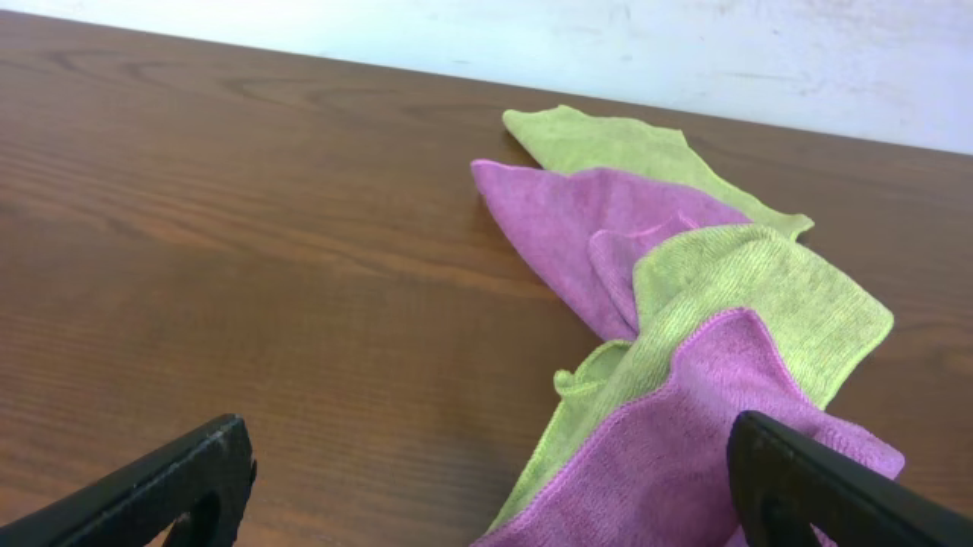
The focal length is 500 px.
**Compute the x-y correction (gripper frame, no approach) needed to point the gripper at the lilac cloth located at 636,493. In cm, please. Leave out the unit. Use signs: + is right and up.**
(+6.2, -9.4)

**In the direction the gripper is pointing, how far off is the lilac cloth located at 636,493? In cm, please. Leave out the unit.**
7.3

